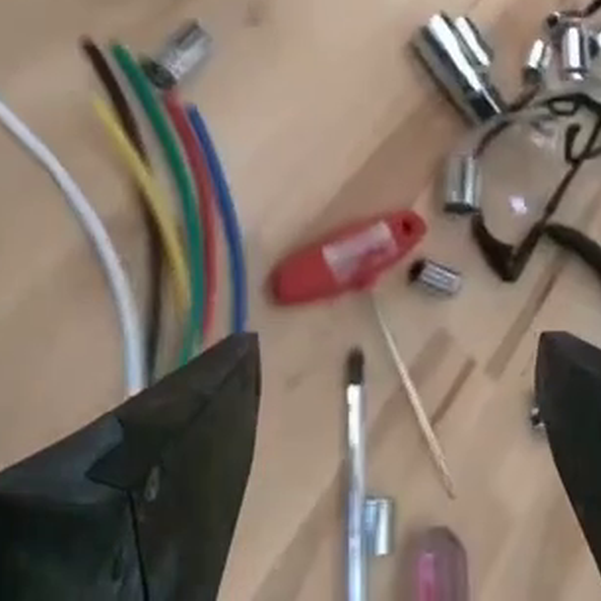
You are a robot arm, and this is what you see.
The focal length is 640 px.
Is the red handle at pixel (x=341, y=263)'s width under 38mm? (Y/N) Y
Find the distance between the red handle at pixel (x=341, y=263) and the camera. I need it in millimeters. around 257mm
